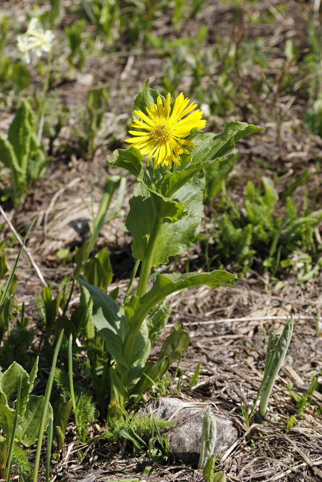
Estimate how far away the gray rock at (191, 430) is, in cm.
82.3
